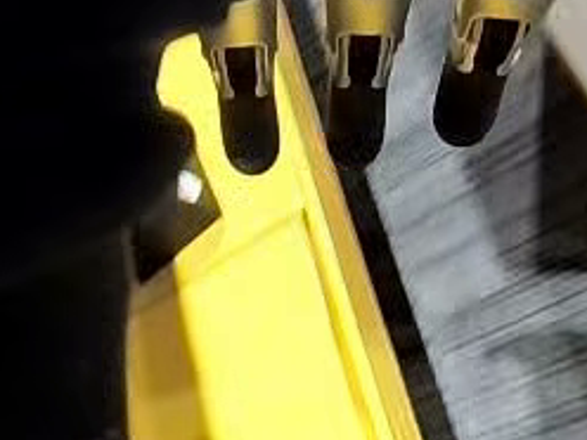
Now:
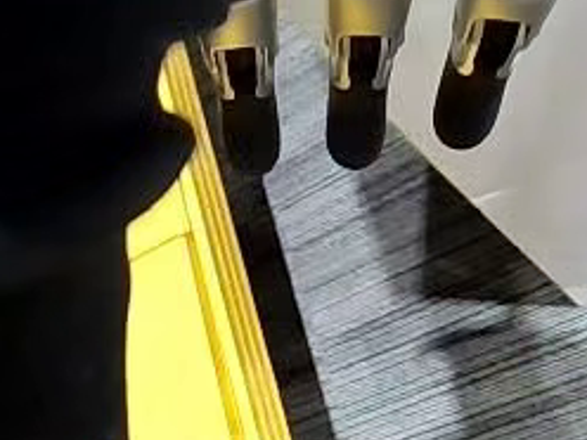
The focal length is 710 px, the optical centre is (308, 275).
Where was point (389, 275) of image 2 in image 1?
[500, 251]
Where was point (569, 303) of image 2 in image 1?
out of view
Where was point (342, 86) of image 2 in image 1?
on the gripper
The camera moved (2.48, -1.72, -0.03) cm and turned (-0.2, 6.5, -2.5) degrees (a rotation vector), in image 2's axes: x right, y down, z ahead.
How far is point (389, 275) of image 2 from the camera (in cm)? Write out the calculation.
Same point in image 1: (500, 251)
Lens distortion: small
With the camera's turn undone = (500, 251) rotated by (0.2, -6.5, 2.5) degrees = (417, 256)
Disparity in x = 417 - 389 = 28 px
Pixels from centre = 417 - 308 = 109 px
Depth = (focal length · move right - pixels from centre · move ahead) / disparity = (710 · 2.48 - 109 · (-0.03)) / 28 = (1760.8 - (-3.27)) / 28 = 1764.07 / 28 = 63.0 cm
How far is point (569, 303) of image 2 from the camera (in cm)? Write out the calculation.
Same point in image 1: out of view, so can't triangulate
Estimated depth ≈ 55.9 cm
